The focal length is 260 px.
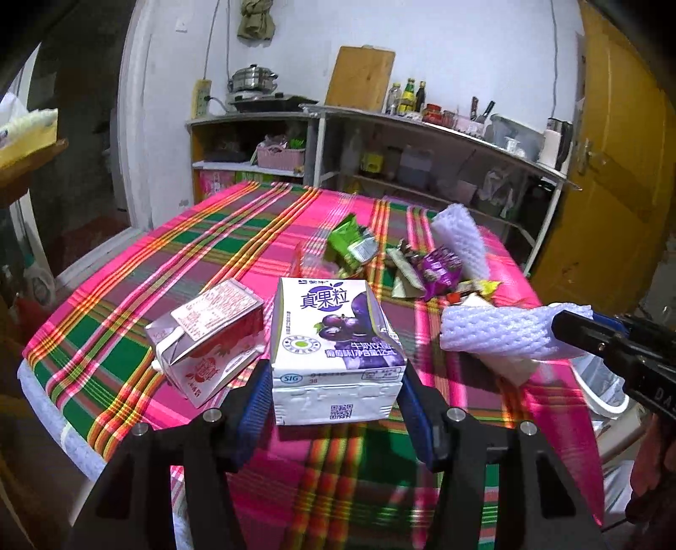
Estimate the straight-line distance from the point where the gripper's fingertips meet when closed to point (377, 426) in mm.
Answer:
59

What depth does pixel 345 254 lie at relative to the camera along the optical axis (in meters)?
0.25

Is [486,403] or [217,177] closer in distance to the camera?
[486,403]

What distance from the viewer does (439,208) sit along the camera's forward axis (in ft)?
3.92

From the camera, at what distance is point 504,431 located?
0.212 feet

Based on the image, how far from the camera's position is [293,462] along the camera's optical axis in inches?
4.88

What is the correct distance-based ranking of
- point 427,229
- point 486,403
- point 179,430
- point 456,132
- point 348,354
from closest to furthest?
point 179,430
point 348,354
point 486,403
point 427,229
point 456,132

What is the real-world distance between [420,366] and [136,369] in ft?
0.73

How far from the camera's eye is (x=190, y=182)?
1.16m

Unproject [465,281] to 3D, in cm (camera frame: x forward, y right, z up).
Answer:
(28.2, 15.5, 1.7)

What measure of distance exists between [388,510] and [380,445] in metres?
0.04

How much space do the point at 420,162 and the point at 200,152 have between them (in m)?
1.15

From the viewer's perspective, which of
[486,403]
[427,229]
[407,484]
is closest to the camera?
[407,484]

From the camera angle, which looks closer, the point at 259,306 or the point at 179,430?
the point at 179,430

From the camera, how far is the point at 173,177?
1.05 metres

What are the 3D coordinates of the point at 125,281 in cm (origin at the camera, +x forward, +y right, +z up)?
(22.3, -23.7, 1.6)

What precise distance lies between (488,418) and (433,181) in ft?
4.11

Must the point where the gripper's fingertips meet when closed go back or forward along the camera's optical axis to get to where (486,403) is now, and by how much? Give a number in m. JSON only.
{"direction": "forward", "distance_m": 0.034}

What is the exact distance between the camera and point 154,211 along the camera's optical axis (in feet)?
3.36

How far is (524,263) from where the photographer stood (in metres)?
0.96

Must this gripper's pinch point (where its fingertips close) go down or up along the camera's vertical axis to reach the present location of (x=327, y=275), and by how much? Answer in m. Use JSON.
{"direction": "up", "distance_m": 0.057}

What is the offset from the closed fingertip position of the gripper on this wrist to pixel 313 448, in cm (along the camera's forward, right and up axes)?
(0.2, -1.2, -5.4)

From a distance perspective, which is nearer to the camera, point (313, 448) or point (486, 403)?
point (313, 448)

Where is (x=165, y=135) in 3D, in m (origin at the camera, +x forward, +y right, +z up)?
(0.878, -0.824, 0.777)

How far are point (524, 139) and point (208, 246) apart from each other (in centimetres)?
130.0

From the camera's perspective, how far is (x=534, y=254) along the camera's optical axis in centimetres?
86.1

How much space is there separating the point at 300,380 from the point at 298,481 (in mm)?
78
